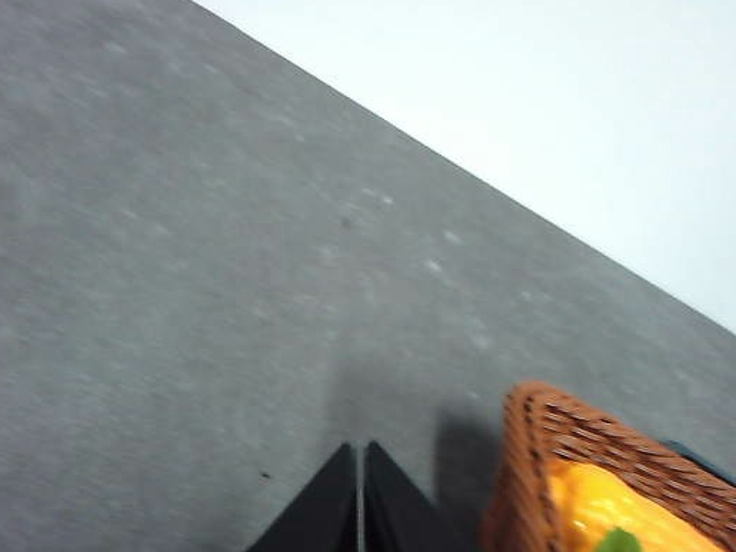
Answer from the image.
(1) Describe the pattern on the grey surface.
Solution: Mottled, with pale and dark specks
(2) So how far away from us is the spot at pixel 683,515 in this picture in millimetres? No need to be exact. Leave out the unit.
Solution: 332
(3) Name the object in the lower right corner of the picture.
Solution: It is a brown woven basket with yellow and green contents.
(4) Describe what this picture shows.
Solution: A mottled grey surface meets a plain white area at the upper right, with a brown woven basket holding something yellow and green at the lower right and dark gripper fingers at the bottom edge.
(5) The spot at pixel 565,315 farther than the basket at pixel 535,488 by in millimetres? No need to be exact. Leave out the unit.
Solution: 335
